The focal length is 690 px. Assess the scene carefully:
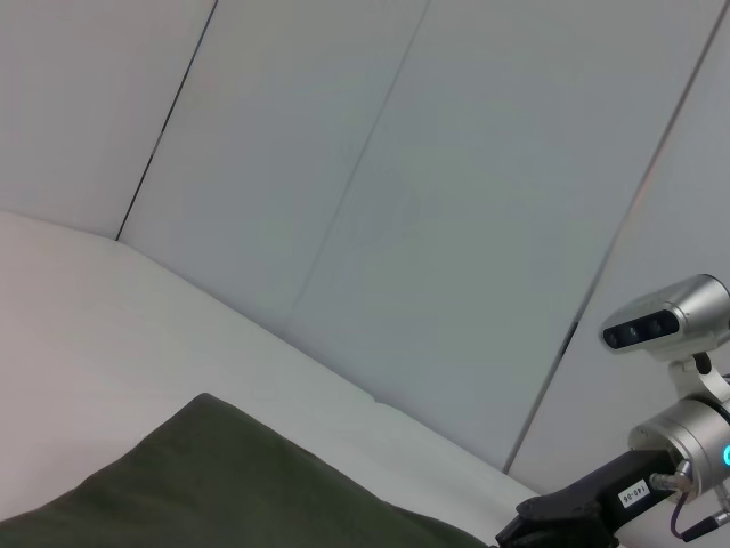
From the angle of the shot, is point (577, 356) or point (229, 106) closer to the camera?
point (577, 356)

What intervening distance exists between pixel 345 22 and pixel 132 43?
33.6cm

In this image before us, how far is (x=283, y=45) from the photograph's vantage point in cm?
112.3

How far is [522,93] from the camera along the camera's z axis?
0.921 m

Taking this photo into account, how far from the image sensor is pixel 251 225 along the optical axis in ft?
3.653

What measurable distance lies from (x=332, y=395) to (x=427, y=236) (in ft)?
0.861

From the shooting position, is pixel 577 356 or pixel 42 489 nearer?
pixel 42 489

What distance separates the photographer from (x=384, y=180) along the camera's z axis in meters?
1.006

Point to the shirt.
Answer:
(207, 481)

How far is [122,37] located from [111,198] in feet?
0.865

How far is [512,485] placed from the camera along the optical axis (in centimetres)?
80.9

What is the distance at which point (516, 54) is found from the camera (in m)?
0.932

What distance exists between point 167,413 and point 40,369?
0.099 m

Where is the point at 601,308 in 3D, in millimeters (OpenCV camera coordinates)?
(289, 35, 832)

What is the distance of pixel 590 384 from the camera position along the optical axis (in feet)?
2.713

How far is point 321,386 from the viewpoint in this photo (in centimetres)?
87.0

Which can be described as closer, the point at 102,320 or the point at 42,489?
the point at 42,489

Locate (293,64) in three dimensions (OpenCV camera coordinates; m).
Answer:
(-0.102, -0.341, 1.109)
